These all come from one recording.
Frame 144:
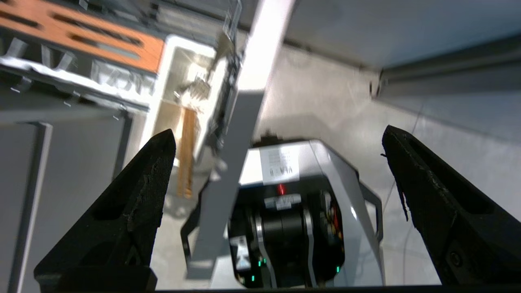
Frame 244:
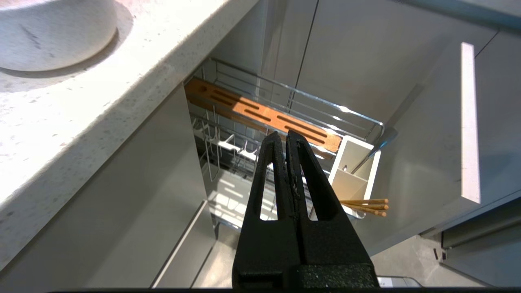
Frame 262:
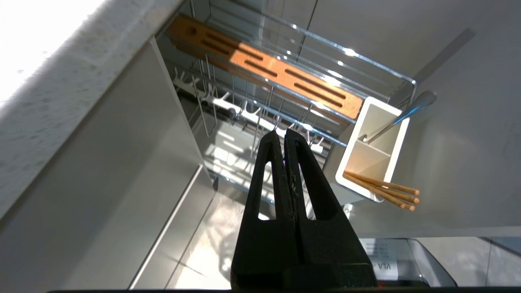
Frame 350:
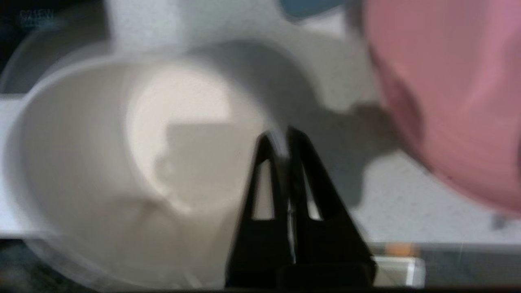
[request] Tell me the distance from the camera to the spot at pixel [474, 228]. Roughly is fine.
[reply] Approx. 16 cm
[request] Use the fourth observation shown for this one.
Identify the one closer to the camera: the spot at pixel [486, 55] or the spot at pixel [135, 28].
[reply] The spot at pixel [486, 55]
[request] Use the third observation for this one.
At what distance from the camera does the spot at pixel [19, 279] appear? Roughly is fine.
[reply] Approx. 18 cm
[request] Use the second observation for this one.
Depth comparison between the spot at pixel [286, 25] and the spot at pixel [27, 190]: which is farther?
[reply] The spot at pixel [286, 25]
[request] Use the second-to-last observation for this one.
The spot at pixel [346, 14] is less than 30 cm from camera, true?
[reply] Nope
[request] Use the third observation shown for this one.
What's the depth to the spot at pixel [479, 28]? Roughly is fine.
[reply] Approx. 43 cm
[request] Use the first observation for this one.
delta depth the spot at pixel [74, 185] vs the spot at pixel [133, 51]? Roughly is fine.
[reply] Approx. 23 cm
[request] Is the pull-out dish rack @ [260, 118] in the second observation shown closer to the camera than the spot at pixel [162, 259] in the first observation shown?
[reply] Yep
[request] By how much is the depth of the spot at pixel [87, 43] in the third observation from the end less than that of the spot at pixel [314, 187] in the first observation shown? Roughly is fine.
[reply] 53 cm
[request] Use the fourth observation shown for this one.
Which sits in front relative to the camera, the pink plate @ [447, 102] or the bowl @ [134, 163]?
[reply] The pink plate
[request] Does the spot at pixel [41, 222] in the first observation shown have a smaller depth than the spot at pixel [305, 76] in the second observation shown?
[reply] Yep
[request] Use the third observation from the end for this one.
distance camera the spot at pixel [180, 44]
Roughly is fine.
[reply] Approx. 24 cm
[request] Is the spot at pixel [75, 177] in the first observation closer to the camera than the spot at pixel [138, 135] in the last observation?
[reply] Nope
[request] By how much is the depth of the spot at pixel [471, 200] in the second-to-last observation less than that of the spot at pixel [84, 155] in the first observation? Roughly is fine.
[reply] 36 cm
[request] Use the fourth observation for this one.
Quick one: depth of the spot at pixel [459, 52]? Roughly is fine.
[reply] Approx. 13 cm
